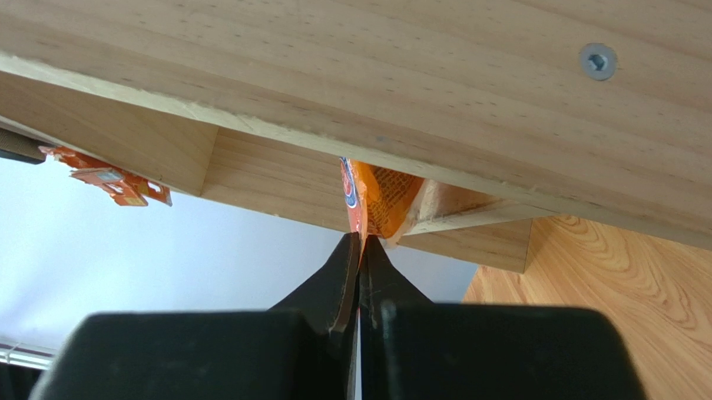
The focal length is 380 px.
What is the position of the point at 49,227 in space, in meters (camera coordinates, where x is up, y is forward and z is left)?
(-0.052, 0.700, 0.566)

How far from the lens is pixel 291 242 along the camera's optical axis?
0.70 metres

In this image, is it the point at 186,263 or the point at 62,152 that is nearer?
the point at 62,152

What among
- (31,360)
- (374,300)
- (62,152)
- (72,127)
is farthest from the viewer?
(31,360)

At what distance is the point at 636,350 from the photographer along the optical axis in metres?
0.30

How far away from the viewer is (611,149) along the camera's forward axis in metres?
0.09

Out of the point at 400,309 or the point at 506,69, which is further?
the point at 506,69

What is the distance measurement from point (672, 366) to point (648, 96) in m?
0.27

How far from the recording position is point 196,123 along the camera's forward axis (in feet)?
1.28

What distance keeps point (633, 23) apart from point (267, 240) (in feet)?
2.15

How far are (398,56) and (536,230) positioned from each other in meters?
0.45

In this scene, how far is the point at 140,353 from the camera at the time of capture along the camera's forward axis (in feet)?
0.11

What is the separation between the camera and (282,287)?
0.75 m

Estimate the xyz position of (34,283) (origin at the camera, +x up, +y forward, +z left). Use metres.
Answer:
(-0.169, 0.765, 0.648)

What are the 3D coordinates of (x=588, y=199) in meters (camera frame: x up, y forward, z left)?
(0.000, 0.088, -0.055)

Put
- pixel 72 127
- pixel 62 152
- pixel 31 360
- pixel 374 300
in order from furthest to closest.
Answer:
pixel 31 360 > pixel 62 152 > pixel 72 127 > pixel 374 300

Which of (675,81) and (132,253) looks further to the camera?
(132,253)

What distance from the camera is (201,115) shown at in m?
0.09

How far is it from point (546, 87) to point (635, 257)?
1.008 feet

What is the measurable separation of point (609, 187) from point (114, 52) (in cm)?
11.7

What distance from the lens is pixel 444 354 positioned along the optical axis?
32 mm

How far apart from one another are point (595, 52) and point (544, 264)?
40.3 cm

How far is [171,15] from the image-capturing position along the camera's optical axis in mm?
84
